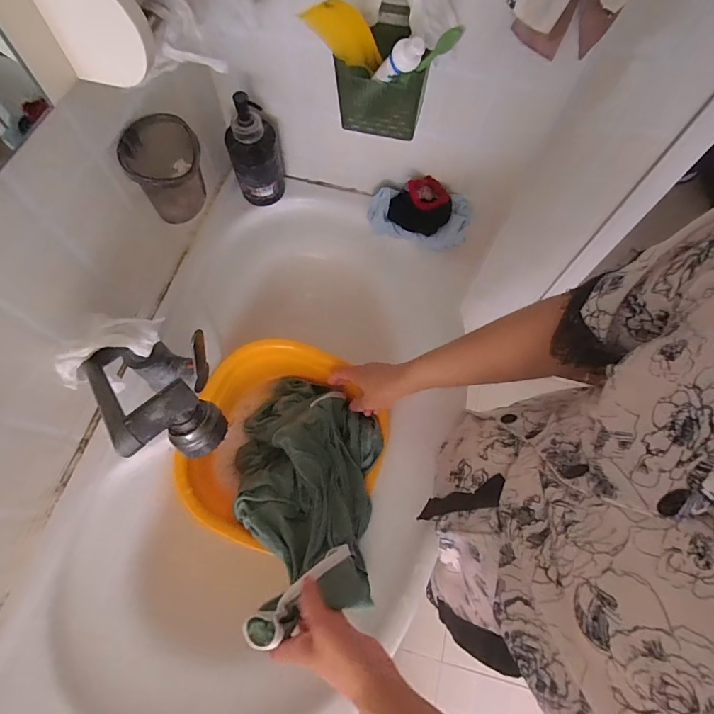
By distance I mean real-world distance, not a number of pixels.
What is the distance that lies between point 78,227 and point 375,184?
0.466 metres

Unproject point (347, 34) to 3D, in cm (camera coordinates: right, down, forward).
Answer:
(-1.0, -33.0, 40.3)

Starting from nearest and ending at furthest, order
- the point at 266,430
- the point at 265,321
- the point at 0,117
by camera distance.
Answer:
the point at 266,430, the point at 265,321, the point at 0,117

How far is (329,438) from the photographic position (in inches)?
24.57

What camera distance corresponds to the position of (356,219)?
0.740 m

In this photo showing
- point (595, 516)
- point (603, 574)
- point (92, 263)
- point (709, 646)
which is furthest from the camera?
point (92, 263)

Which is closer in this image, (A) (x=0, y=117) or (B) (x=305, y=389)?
(B) (x=305, y=389)

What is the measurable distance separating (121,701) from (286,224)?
0.684 m

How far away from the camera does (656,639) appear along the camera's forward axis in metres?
0.208

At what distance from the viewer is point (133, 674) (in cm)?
51.2

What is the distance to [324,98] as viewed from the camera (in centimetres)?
58.8

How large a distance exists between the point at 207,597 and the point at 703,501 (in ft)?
1.909

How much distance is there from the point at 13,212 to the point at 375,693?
1.743 ft

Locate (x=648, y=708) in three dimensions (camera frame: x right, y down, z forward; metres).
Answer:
(0.134, 0.160, 0.205)

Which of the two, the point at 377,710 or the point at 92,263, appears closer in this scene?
the point at 377,710

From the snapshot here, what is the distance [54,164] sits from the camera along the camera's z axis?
39.5 cm

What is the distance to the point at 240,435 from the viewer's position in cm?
68.3

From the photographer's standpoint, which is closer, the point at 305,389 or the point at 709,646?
the point at 709,646

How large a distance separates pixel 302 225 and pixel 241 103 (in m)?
0.226

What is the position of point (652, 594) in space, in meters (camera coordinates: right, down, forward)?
(0.146, 0.116, 0.217)

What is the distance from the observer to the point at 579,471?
30.5cm

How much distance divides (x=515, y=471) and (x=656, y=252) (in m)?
0.213

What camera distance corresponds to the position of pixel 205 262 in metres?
0.753
